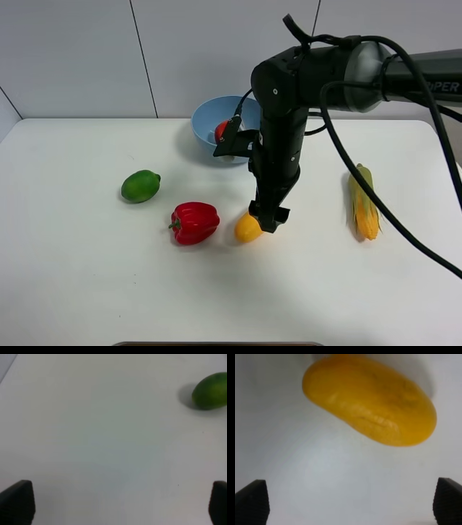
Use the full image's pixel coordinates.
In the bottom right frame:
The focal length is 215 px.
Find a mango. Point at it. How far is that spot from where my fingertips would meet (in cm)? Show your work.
Where the fingertips would meet: pixel (353, 493), depth ≈ 12.0 cm
Mango: pixel (369, 404), depth ≈ 16.7 cm
Forward = object depth - fingertip depth = 16.7 - 12.0 = 4.7 cm
Right of the fingertips ≈ 1.4 cm
Down from the fingertips ≈ -5.7 cm
Total distance = √(forward² + right² + down²) = √(4.7² + 1.4² + (-5.7)²) = 7.5 cm
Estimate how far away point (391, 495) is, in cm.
25.8
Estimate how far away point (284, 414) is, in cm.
21.7
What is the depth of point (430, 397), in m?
0.21
